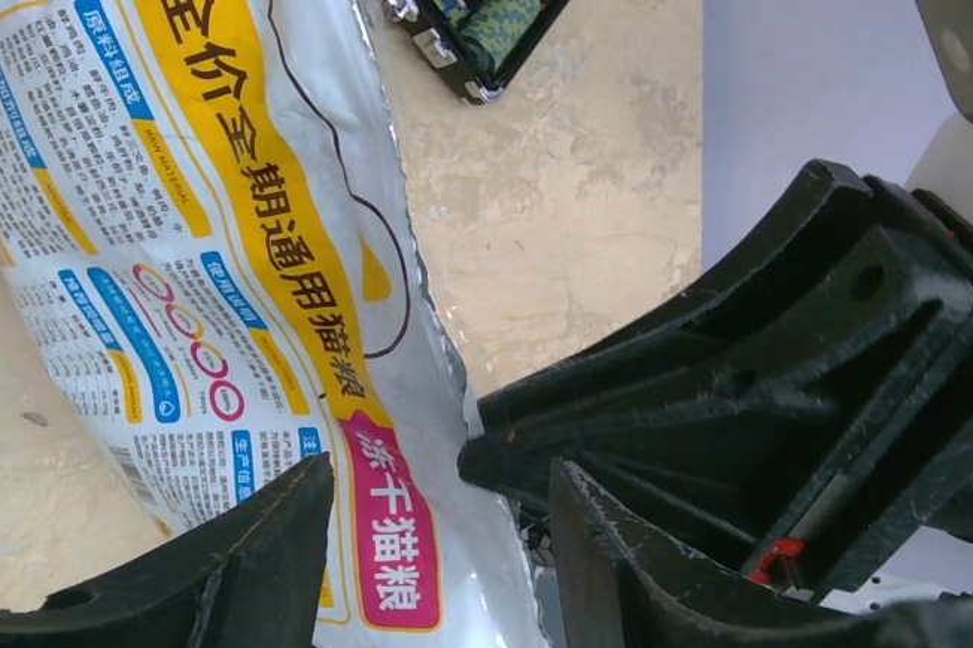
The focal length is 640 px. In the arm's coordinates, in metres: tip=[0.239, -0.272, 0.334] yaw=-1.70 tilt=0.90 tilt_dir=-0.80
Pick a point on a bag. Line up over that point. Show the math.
Bag: at (169, 133)
Spot straight below the gripper: (242, 376)
Error right in the picture ≈ -0.028 m
Error up in the picture ≈ 0.085 m
Picture right, in the arm's axes = (cos(yaw), sin(yaw)) = (cos(-1.70), sin(-1.70)) = (-0.129, -0.992)
Picture up, in the arm's axes = (-sin(yaw), cos(yaw)) = (0.992, -0.129)
Move = error right × picture right + error up × picture up = -0.028 × (-0.129, -0.992) + 0.085 × (0.992, -0.129) = (0.088, 0.017) m
New position = tip + move = (0.239, -0.272) + (0.088, 0.017) = (0.327, -0.255) m
Distance to move = √(0.088² + 0.017²) = 0.090 m
Already lined up (within 0.02 m)? 0.090 ≥ 0.02, so no
